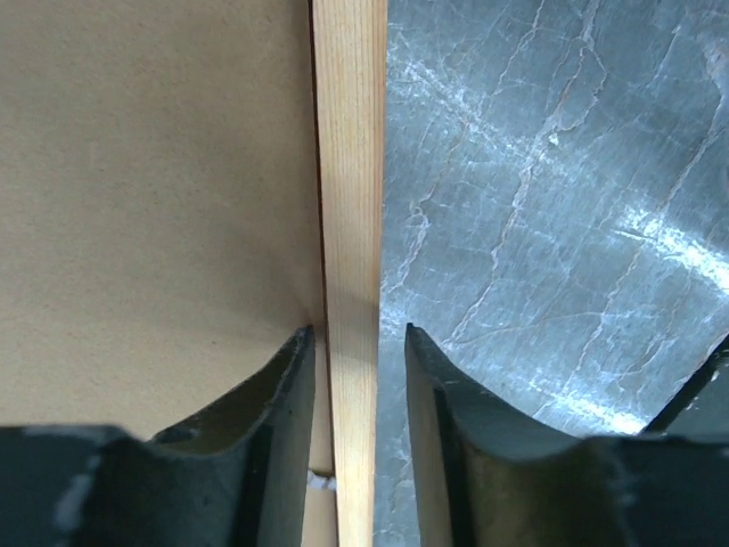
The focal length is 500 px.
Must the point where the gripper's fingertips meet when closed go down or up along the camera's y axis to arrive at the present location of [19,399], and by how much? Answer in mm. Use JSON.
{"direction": "down", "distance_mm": 29}

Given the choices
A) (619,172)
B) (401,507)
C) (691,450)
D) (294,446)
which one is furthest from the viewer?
(401,507)

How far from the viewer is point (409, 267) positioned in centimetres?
21.8

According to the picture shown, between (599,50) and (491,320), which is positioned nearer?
(599,50)

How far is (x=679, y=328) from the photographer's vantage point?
25.3cm

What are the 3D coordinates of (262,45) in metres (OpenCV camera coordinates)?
(-0.027, -0.062, 0.133)

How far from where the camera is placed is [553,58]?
0.19m

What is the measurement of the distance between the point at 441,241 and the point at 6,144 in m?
0.16

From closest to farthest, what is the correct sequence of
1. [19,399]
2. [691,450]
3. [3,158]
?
[691,450], [3,158], [19,399]

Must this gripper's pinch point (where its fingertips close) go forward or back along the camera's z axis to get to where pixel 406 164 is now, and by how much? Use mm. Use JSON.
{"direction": "forward", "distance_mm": 51}

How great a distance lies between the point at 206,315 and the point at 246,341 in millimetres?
18

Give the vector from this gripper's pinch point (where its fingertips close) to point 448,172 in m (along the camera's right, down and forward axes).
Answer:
(0.036, -0.061, 0.055)

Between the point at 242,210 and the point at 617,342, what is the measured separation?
0.659ft

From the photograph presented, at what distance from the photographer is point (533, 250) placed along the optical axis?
0.732 feet

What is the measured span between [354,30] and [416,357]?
80 millimetres

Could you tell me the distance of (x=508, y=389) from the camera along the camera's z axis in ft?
0.83

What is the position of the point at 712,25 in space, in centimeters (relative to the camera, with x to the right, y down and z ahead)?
(14.0, -10.0, 19.5)

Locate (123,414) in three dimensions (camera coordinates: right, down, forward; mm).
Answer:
(-96, 56, 195)

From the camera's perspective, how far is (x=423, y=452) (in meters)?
0.11

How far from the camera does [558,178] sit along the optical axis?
0.21 m

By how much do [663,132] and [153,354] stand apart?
227 mm

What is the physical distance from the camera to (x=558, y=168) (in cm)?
21.0

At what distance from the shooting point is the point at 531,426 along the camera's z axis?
0.257 ft

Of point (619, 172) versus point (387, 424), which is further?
point (387, 424)

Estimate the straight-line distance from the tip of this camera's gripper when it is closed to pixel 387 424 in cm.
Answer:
11.7

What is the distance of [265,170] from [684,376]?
251 mm

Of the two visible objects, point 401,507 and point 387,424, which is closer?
point 387,424
